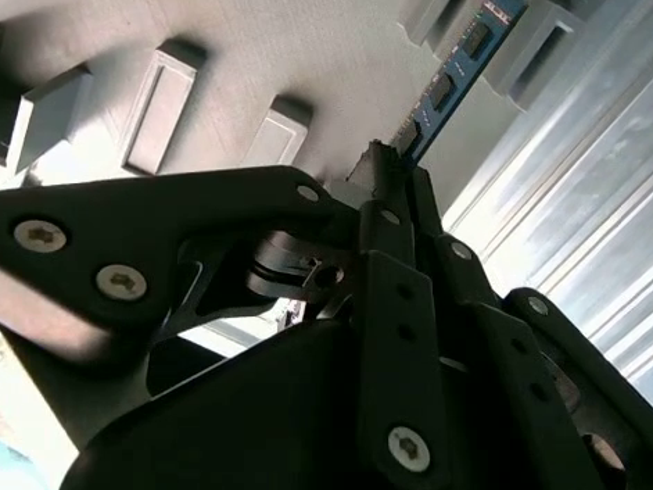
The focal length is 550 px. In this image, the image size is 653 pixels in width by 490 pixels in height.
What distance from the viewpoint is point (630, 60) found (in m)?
0.209

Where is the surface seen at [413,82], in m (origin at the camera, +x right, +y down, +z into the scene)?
(0.035, -0.065, 0.215)

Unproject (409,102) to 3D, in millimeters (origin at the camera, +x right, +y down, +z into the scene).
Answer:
(34, -58, 219)

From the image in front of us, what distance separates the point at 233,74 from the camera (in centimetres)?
21.7

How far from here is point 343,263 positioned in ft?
0.380

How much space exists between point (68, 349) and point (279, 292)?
0.048m

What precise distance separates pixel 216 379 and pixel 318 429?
0.015m

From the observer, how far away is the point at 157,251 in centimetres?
8.5

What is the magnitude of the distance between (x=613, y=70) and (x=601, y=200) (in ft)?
0.196

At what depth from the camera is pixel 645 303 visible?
27.3cm

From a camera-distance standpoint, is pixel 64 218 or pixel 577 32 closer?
pixel 64 218

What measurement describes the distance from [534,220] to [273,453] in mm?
213

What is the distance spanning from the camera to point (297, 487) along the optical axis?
0.064m

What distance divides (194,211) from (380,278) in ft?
0.113

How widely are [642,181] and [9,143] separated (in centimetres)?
26.2

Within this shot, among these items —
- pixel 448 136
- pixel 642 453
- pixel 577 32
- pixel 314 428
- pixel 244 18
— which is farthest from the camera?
pixel 448 136

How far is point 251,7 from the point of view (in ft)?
0.666

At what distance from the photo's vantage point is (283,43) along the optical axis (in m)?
0.210

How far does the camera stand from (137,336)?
74 mm

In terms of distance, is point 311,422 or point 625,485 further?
point 625,485

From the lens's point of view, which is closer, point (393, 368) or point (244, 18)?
point (393, 368)

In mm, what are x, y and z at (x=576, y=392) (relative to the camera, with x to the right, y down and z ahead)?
(49, 29, 105)

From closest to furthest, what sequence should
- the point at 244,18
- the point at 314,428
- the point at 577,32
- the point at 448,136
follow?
the point at 314,428 → the point at 577,32 → the point at 244,18 → the point at 448,136
